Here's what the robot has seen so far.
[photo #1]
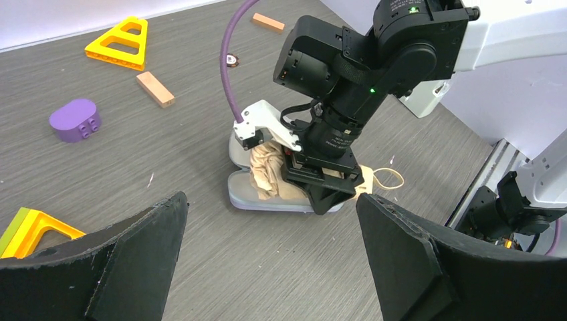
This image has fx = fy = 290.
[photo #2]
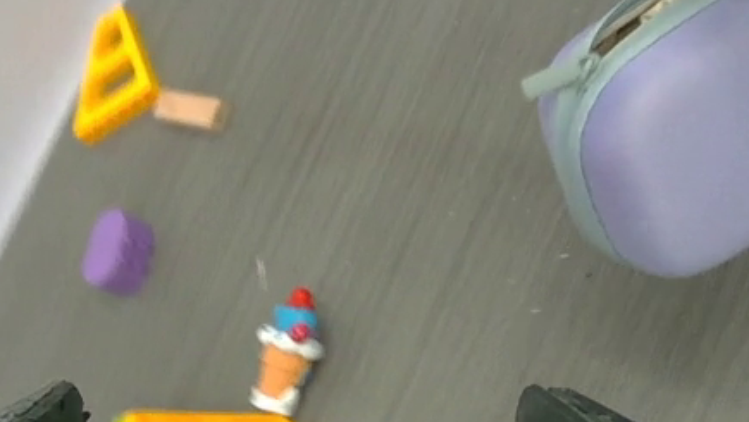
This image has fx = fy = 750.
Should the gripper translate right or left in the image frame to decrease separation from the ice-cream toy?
Left.
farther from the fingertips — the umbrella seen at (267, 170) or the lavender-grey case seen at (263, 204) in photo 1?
The lavender-grey case.
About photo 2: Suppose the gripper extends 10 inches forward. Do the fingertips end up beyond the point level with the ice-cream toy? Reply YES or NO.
YES.
